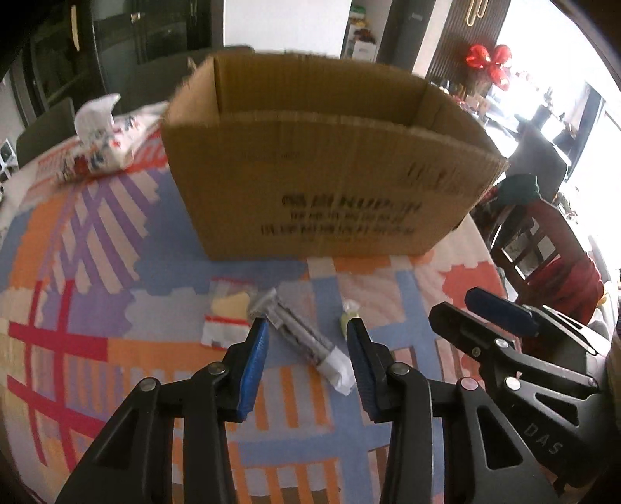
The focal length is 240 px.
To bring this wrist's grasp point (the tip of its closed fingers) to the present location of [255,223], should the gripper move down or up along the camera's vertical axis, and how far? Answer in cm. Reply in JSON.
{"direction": "up", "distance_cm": 6.3}

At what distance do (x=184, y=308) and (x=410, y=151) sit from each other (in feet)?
0.693

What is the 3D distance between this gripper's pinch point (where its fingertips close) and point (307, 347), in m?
0.053

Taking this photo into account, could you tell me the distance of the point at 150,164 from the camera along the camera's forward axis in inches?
10.84

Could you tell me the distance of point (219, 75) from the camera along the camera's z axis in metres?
0.164

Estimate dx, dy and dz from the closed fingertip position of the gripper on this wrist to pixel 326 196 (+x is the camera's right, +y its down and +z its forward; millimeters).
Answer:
(12, -77, 16)

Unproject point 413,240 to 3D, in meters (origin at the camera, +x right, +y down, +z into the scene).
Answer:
(0.101, -0.022, 0.212)

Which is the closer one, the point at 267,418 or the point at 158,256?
the point at 267,418

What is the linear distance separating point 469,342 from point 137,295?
261 mm

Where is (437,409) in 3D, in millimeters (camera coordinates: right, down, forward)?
(44, 50, 61)

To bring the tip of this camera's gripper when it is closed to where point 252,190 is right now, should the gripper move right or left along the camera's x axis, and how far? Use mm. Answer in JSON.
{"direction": "left", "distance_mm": 32}

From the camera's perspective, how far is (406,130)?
10.2 cm

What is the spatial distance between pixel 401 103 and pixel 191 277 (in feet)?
0.943

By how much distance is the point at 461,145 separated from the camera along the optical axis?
0.107m

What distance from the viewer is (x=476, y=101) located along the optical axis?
147.3 cm

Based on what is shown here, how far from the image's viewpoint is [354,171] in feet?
0.417

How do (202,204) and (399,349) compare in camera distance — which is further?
(399,349)

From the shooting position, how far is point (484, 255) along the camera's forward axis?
0.264 metres

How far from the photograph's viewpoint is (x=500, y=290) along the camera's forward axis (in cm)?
24.0

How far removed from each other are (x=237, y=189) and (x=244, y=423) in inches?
6.75

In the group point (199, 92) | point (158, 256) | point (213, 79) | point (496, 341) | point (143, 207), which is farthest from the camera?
point (143, 207)

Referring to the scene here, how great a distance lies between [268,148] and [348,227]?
3.71 inches

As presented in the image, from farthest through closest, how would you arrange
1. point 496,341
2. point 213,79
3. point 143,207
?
point 143,207 > point 213,79 > point 496,341

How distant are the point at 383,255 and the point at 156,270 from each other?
0.231m

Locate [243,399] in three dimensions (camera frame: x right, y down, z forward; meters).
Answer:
(-0.021, 0.045, 0.068)

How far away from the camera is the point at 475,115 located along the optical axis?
59.95 inches

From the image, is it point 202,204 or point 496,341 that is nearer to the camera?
point 496,341
